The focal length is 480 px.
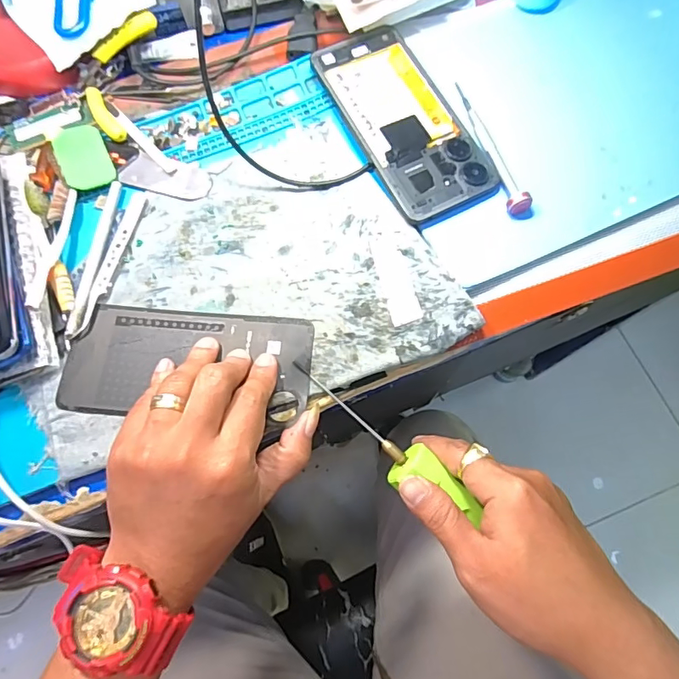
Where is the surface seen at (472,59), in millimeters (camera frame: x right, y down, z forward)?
(109, -231, 390)

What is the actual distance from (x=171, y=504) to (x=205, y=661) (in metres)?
0.310

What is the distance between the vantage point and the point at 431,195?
1.122ft

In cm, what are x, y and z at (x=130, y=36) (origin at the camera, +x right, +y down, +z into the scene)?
(-16.7, -24.1, 37.7)

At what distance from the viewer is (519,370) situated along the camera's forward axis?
1.046m

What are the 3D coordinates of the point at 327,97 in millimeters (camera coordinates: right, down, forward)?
(-9, -192, 376)

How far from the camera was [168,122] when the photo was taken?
38.5cm

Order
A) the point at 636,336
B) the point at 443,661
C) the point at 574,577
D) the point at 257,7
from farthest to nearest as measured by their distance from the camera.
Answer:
the point at 636,336, the point at 443,661, the point at 257,7, the point at 574,577

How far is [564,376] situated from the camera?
124.5cm

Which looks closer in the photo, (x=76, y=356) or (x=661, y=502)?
(x=76, y=356)

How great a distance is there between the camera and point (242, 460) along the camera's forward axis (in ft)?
0.869

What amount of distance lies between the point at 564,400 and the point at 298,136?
112.8 cm

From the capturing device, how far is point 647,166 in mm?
352

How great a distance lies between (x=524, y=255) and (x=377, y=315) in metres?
0.113

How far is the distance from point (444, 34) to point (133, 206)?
29.4cm

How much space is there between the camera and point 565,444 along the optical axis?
1278 millimetres

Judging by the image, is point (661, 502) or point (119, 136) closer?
point (119, 136)

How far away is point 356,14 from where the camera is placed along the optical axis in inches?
14.45

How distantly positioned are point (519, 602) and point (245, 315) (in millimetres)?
237

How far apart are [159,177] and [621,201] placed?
34.4cm

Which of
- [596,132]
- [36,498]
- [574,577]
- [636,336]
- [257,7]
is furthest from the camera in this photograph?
[636,336]

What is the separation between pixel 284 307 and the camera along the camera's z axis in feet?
1.102
